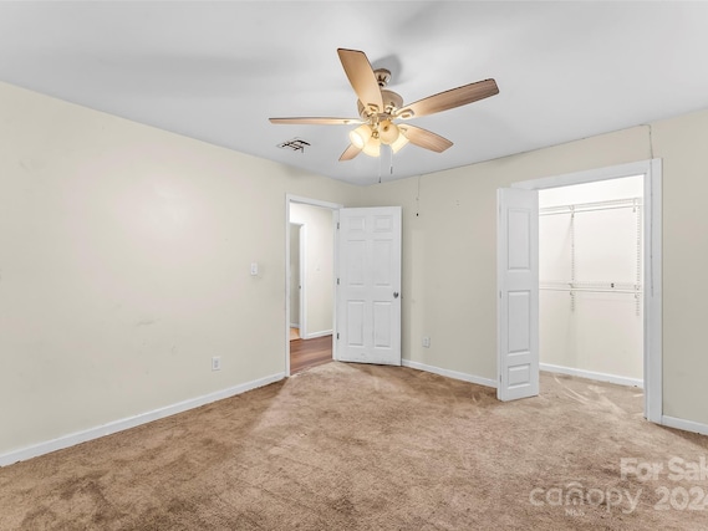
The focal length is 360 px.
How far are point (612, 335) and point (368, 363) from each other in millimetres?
2780

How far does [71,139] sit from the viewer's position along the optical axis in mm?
2493

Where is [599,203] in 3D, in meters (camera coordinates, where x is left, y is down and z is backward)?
(-2.74, -0.69, -4.01)

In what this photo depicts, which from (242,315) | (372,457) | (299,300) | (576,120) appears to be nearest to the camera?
(372,457)

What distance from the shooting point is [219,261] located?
3398mm

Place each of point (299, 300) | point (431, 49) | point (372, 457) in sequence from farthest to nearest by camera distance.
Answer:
point (299, 300) → point (372, 457) → point (431, 49)

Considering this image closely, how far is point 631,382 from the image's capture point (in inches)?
148

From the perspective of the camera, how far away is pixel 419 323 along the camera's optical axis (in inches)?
175

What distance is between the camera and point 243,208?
3.59 meters

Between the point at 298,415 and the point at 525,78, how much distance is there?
2.95 meters

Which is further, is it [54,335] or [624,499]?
[54,335]

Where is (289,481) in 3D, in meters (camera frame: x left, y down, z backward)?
(0.38, 1.26, -2.06)

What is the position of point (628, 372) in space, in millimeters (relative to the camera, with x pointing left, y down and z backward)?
(-2909, 1134, -3793)

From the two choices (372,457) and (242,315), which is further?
(242,315)

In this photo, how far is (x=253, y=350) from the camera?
12.0 ft

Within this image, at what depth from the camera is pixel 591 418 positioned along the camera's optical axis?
9.62 feet

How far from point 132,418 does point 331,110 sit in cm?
280

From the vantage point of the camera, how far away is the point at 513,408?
10.3 ft

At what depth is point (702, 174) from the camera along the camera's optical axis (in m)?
2.67

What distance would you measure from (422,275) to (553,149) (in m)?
1.91

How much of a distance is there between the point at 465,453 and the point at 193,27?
2.93 metres

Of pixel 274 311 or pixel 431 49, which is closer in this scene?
pixel 431 49

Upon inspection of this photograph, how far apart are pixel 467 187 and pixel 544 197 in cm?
115
